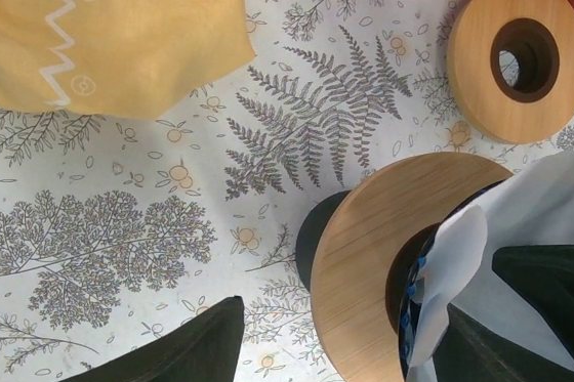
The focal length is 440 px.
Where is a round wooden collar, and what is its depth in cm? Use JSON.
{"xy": [403, 200], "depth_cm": 18.1}
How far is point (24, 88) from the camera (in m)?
0.202
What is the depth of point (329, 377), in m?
0.337
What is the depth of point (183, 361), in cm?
9.4
